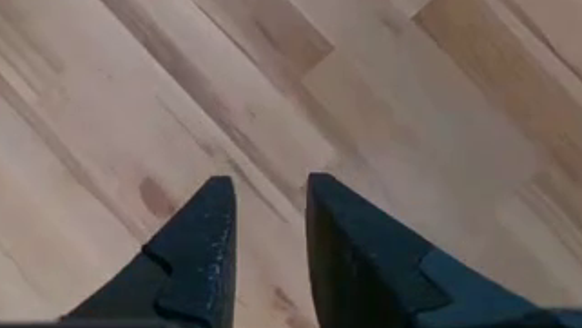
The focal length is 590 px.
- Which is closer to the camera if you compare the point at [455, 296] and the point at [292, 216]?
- The closer one is the point at [455, 296].
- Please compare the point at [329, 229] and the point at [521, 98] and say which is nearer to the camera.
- The point at [329, 229], it seems.
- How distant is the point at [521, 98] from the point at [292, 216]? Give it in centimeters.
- About 15.6 centimetres, straight-line.
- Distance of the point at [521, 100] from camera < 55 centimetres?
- yep
